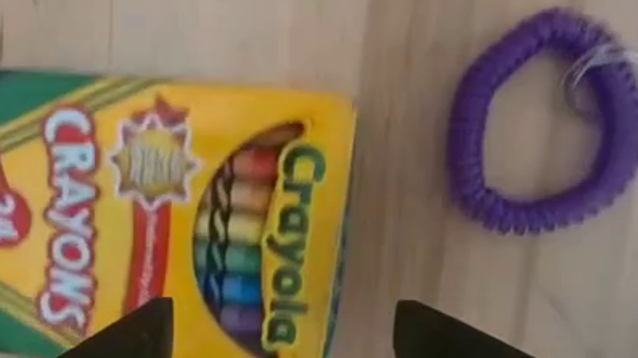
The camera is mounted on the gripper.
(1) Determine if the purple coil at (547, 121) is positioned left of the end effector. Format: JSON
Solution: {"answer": false}
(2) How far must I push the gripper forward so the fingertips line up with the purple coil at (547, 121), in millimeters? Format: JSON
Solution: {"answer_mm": 38}
